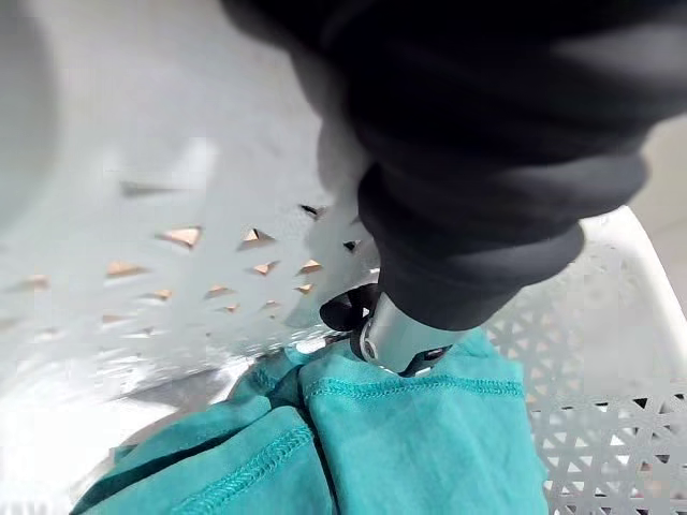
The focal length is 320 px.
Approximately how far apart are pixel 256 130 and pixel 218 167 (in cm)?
1.1

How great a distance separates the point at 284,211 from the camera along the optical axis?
78mm

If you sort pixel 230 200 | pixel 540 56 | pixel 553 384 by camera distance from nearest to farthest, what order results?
pixel 540 56 < pixel 230 200 < pixel 553 384

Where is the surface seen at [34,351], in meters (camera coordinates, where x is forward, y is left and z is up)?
(0.083, 0.082, -0.021)

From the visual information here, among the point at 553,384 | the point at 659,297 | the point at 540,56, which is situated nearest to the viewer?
the point at 540,56

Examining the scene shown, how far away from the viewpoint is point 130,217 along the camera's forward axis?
63mm

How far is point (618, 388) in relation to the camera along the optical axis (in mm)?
171

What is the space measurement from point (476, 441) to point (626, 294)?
4.30 inches

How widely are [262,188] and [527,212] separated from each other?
5.3 centimetres

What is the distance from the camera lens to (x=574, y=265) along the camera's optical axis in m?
0.179

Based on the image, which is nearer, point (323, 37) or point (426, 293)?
point (323, 37)

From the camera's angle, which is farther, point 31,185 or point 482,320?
point 482,320

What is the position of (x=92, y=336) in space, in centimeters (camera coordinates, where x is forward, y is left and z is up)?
(8.9, 7.1, -1.9)

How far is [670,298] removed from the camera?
0.153 metres

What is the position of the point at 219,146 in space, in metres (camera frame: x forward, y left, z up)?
(0.057, 0.023, 0.021)

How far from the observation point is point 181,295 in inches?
3.30

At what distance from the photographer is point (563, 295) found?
0.601 feet

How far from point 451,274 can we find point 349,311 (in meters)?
0.057

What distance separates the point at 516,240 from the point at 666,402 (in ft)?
0.551

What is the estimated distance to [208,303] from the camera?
92 millimetres

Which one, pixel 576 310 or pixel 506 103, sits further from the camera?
pixel 576 310

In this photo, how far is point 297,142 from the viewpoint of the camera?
62mm

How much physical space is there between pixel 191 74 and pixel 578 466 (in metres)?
0.255
